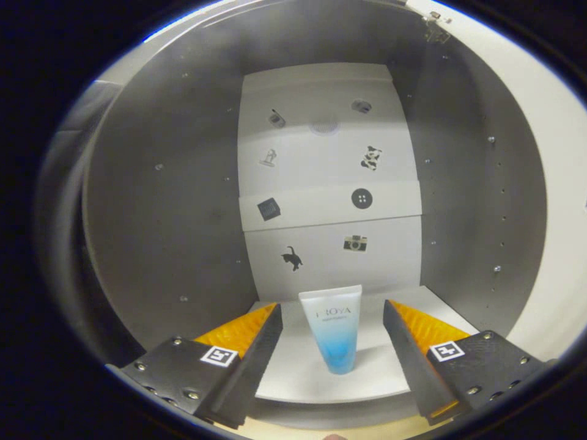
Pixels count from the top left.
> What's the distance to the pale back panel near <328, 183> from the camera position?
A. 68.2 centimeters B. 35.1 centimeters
B.
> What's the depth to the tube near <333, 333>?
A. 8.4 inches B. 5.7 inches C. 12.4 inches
B.
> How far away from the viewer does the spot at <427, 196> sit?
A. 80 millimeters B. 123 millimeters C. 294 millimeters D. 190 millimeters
C.
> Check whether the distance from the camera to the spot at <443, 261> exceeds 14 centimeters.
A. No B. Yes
B.
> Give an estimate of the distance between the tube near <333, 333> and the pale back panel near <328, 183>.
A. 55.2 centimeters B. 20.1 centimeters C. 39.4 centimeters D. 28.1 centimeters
D.
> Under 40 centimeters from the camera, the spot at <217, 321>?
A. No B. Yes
B.
